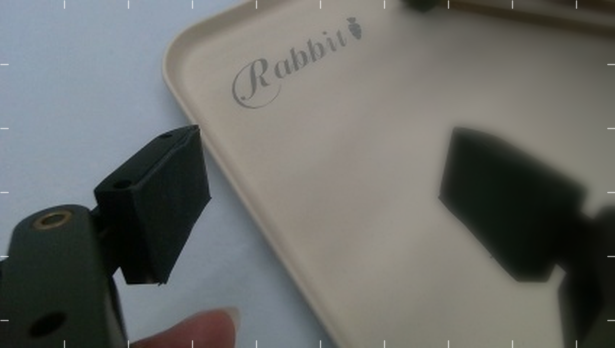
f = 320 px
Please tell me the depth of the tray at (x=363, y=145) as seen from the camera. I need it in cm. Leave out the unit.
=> 18.4
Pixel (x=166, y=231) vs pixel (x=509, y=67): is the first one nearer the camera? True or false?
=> True.
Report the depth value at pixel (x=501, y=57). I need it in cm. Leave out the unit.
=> 21.7
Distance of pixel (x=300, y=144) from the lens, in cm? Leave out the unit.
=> 18.2
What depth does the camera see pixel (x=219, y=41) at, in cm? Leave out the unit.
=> 20.5
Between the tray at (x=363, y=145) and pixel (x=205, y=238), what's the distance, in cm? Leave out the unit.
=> 10.1
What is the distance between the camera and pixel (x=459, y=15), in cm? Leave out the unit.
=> 22.9
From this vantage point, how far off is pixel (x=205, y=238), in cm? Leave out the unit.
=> 16.0
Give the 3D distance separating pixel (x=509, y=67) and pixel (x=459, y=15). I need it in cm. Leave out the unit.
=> 5.4
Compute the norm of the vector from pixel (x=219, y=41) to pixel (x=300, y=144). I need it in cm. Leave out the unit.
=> 9.1
